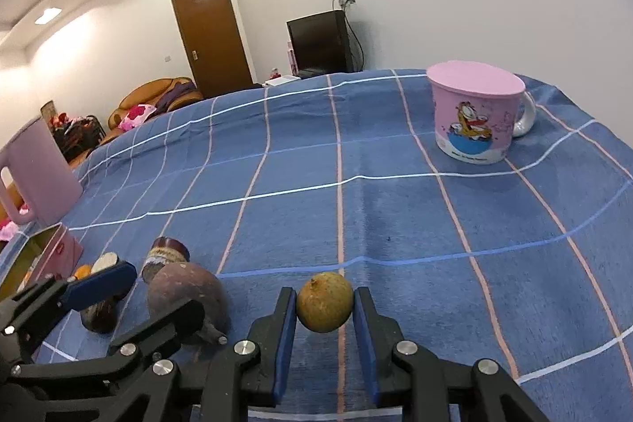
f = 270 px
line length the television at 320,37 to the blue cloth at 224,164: 1551 mm
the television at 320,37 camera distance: 1420 mm
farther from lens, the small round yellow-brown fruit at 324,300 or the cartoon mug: The cartoon mug
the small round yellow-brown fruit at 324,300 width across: 24 mm
